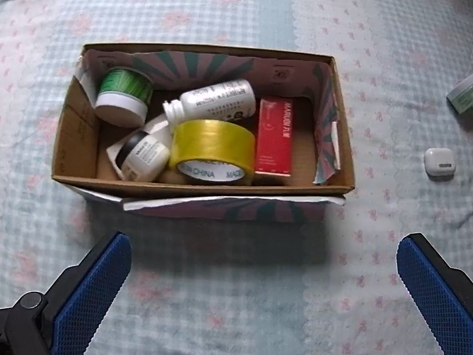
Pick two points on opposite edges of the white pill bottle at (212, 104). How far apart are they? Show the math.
Physical size ≈ 11.1 cm
Endpoints: (165, 114), (254, 96)
Apparent size = √((254 − 165)² + (114 − 96)²) = 91 px
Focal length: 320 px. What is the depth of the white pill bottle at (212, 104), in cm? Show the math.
Depth = focal length × physical size ÷ apparent size = 320 × 11.1 ÷ 91 = 39.0 cm
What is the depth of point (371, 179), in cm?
43.0
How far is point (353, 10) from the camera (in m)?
0.547
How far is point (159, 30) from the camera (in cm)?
47.0
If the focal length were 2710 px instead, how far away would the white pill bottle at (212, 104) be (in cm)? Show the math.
Depth = focal length × physical size ÷ apparent size = 2710 × 11.1 ÷ 91 = 330.6 cm
